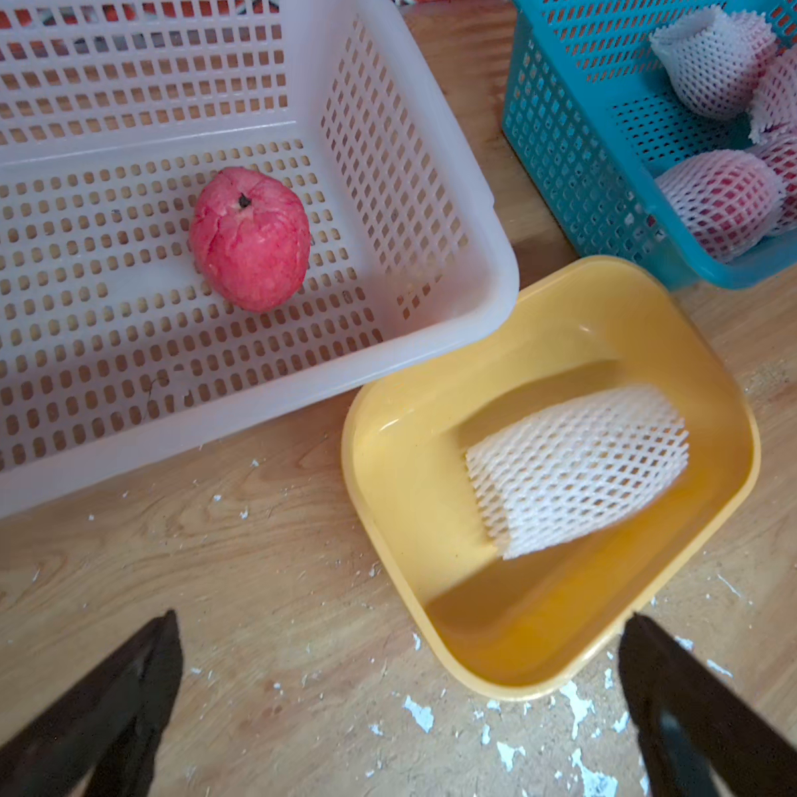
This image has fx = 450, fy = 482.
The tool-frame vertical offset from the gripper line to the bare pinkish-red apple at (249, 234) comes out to 49 millimetres up.
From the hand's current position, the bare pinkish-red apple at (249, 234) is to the left.
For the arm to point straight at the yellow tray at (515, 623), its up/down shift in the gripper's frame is 146 millimetres down.
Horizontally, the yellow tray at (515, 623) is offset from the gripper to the right.
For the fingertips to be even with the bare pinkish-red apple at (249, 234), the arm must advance 181 millimetres.
